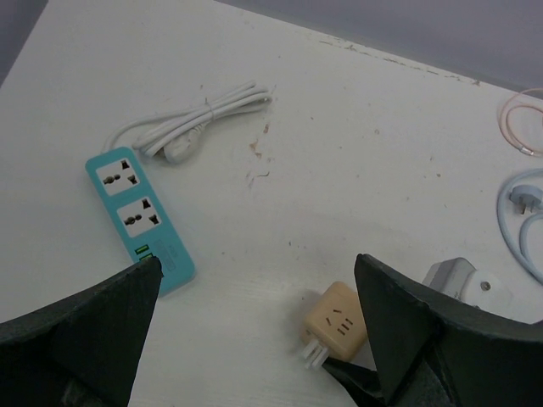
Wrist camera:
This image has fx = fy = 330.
(1) Who is nearer to the camera, the spot at pixel 410,169 or the spot at pixel 138,141?
Solution: The spot at pixel 138,141.
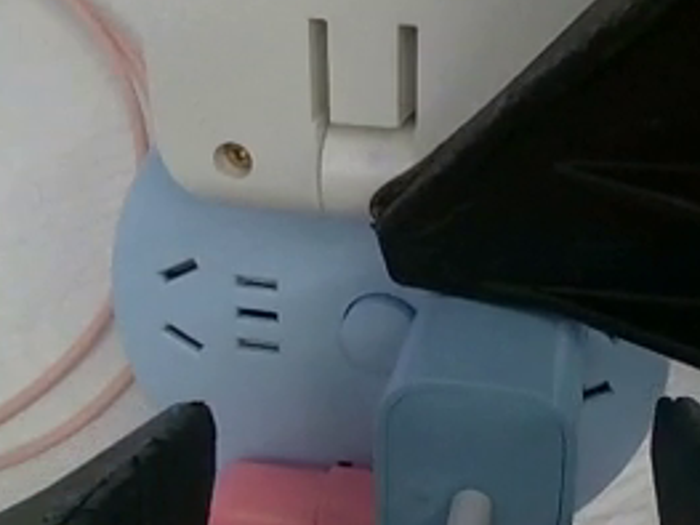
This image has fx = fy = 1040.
(2) Who is nearer to the camera, the spot at pixel 161,94 or the spot at pixel 126,214?
Solution: The spot at pixel 161,94.
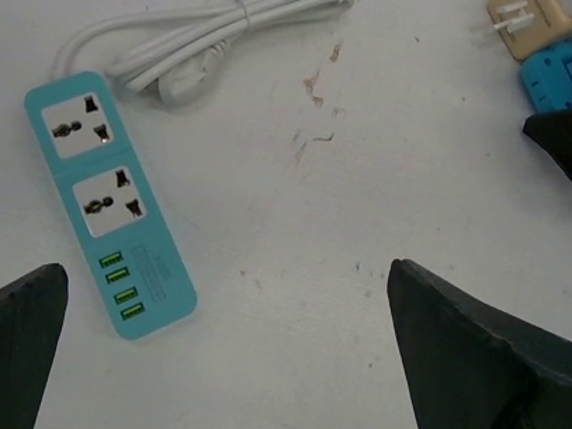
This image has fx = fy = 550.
(3) Who is nearer to the camera, the spot at pixel 406,402 or the spot at pixel 131,232?
Solution: The spot at pixel 131,232.
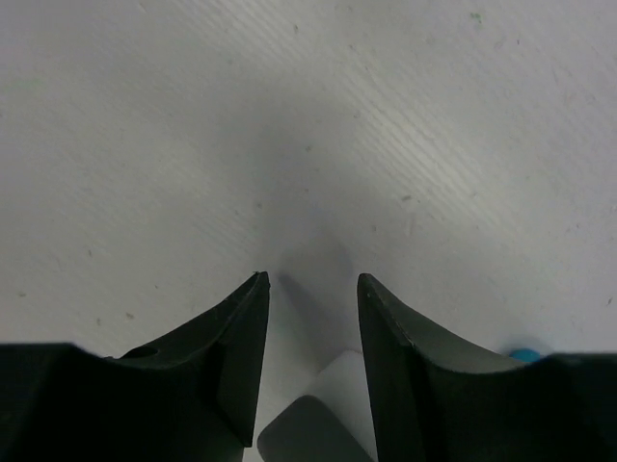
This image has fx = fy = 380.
(4) Who is nearer to the camera, the spot at pixel 564,277 or the spot at pixel 48,20?
Solution: The spot at pixel 48,20.
